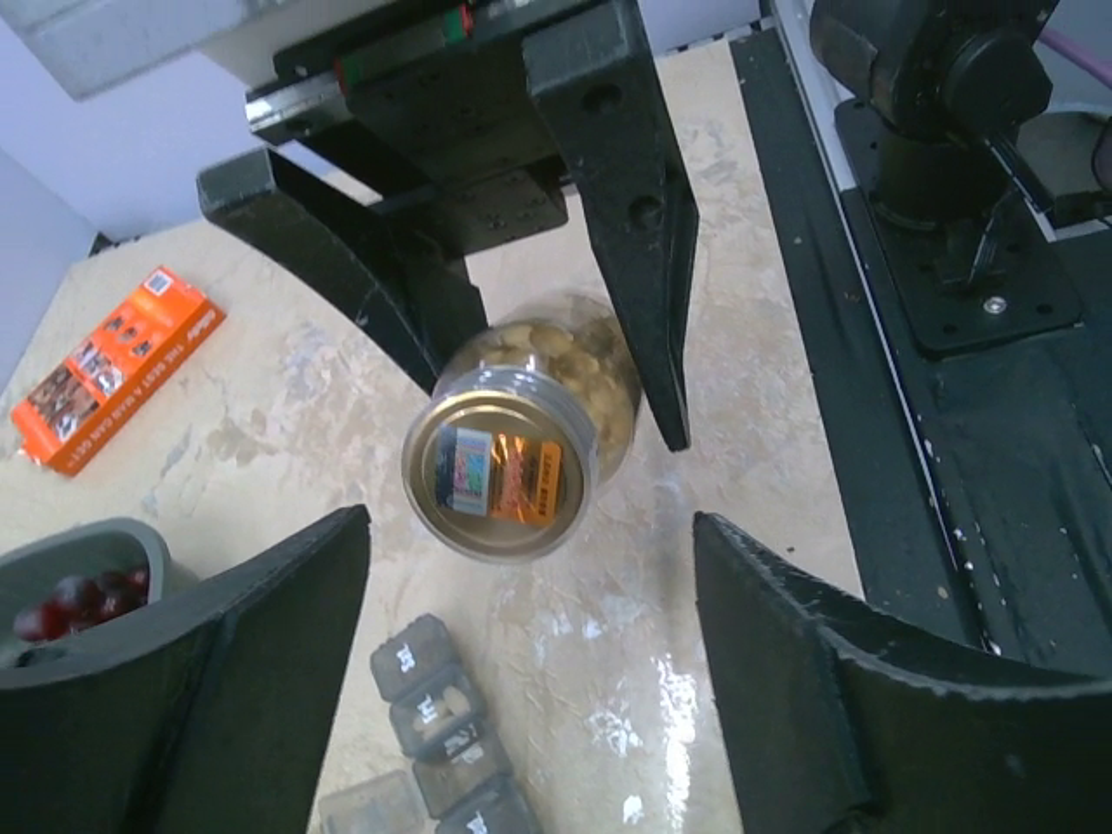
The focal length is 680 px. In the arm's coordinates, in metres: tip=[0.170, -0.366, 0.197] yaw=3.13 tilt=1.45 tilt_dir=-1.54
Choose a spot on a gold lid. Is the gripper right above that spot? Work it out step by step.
Gold lid: pixel (504, 416)
Spot straight below the gripper: (529, 534)
Gap right in the image ≈ 0.007 m (measured in the arm's xy plane; from this camera angle, the point appears left of the landing spot)
Gap up in the image ≈ 0.013 m
Image right, in the arm's axes = (cos(yaw), sin(yaw)) = (cos(3.13), sin(3.13)) = (-1.000, 0.012)
Image up, in the arm's axes = (-sin(yaw), cos(yaw)) = (-0.012, -1.000)
Move = gap right * image right + gap up * image up = 0.007 * (-1.000, 0.012) + 0.013 * (-0.012, -1.000) = (-0.007, -0.013) m
Goal = tip + move = (0.170, -0.366) + (-0.007, -0.013) = (0.163, -0.379) m
Length of the move = sqrt((-0.007)^2 + (-0.013)^2) = 0.015 m
Lined up (within 0.02 m)? 0.015 < 0.02, so yes
